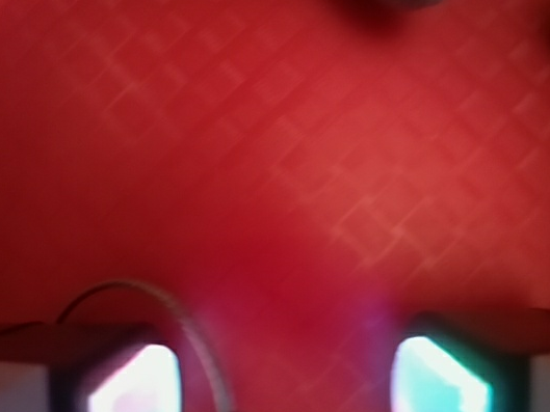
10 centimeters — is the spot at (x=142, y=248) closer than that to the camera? Yep.
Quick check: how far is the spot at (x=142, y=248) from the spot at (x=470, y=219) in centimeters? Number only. 6.3
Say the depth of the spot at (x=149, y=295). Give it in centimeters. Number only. 6.5
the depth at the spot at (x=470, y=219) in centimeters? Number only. 6.3
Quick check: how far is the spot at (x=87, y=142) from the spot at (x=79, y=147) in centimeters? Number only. 0.2
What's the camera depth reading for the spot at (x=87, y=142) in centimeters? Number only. 6.8
